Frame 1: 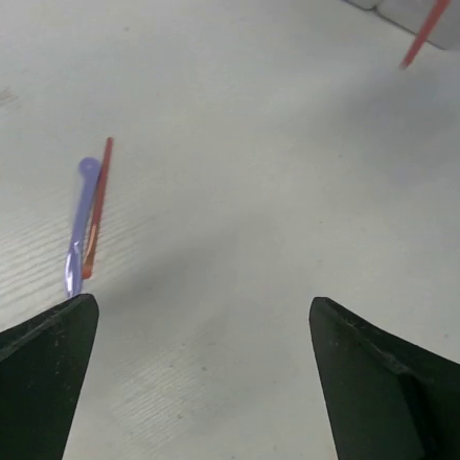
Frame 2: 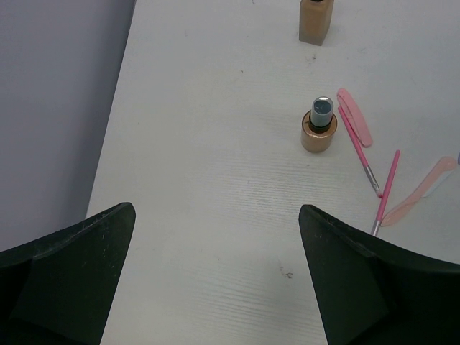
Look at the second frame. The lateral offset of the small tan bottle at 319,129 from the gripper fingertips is 97 millimetres to the right.
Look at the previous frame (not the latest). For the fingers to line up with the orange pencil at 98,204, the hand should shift 82 millimetres to the left.
